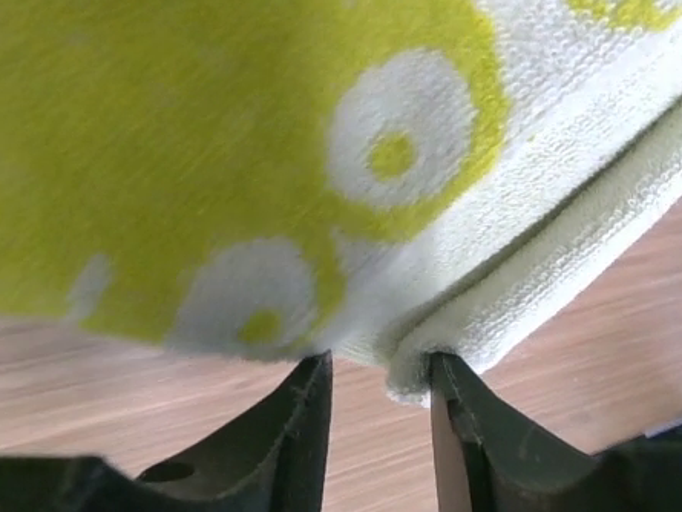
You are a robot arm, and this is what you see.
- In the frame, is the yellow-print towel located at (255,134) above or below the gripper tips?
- Above
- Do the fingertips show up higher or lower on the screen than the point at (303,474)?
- Higher
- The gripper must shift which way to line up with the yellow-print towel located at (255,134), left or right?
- Left
